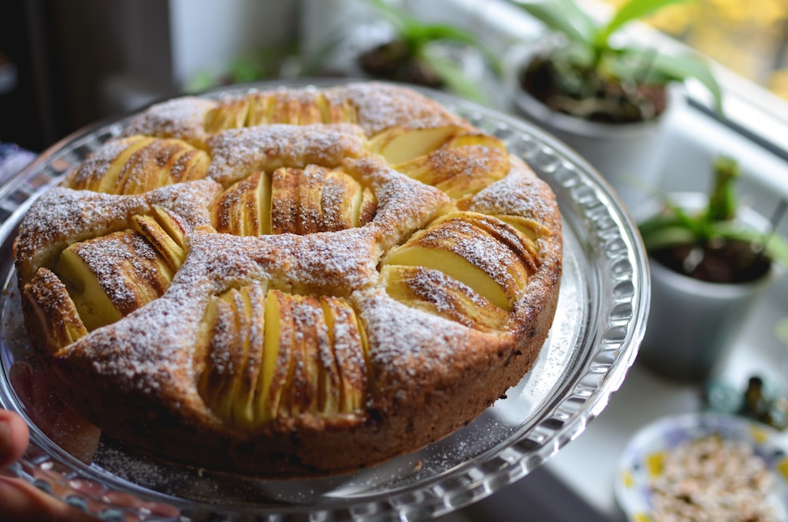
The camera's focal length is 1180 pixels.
Query: I'd like the distance from the camera to the white ceramic pot seen at (x=696, y=312). [cm]
Result: 85.3 cm
Query: If I'm looking through this camera, how far away is the baked apple slice seen at (x=473, y=254)? [cm]
Result: 56.9 cm
Query: 100 cm — is the round cake seen at (x=290, y=279) closer than that to the camera? Return a boolean.
Result: True
Query: how far apart pixel (x=425, y=262) and the white ceramic pot seen at (x=696, y=312)
[cm]
Result: 34.5 cm
Query: Is pixel (x=150, y=26) farther from the camera than pixel (x=425, y=262)? Return a boolean.
Result: True
Query: The green leaf seen at (x=666, y=69) and pixel (x=3, y=219): which of them is farther from the lens?
Result: The green leaf seen at (x=666, y=69)
Query: Give me the range from the camera to pixel (x=767, y=147). [cm]
Result: 94.6 cm
